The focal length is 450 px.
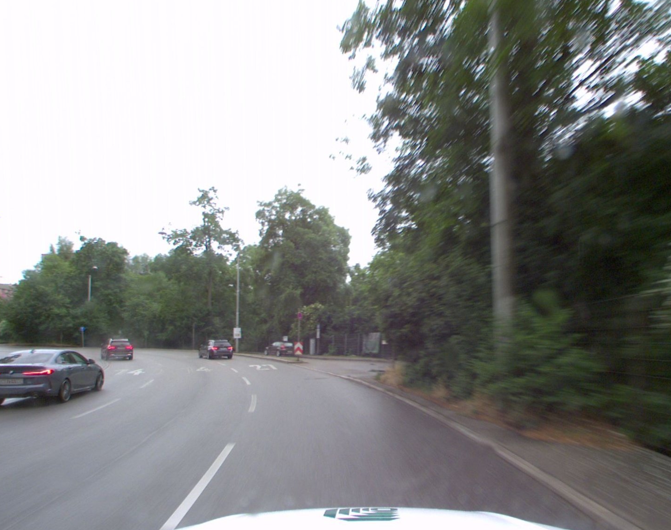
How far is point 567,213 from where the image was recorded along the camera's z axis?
23.6 feet

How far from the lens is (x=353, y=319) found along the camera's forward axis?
41269 millimetres

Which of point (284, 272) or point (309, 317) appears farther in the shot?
point (284, 272)

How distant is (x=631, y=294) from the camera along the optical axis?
21.5 feet

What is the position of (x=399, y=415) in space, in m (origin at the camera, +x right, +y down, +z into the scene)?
(1.25, 2.89, 8.43)

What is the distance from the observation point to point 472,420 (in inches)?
288

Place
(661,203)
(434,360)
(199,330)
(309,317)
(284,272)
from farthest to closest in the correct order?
(199,330), (284,272), (309,317), (434,360), (661,203)

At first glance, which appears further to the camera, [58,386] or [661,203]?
[58,386]

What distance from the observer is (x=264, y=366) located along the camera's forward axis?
2401cm

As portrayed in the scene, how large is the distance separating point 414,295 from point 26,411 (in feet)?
31.8

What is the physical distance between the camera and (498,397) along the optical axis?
7.53m

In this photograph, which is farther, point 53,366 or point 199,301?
point 199,301

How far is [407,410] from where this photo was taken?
901 centimetres

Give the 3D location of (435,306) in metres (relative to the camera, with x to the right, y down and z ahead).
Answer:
(2.58, 1.07, 11.49)

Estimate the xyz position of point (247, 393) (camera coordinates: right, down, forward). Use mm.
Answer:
(-2505, 3633, 12627)

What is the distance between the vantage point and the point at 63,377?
11.9 m

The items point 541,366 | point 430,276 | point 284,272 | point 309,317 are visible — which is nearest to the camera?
point 541,366

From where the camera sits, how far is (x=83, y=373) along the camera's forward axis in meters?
13.4

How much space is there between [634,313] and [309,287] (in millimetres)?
49850

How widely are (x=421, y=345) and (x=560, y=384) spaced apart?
623cm

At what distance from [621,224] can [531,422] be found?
343 cm

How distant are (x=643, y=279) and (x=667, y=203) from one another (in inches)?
94.6

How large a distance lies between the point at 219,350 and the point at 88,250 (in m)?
60.9
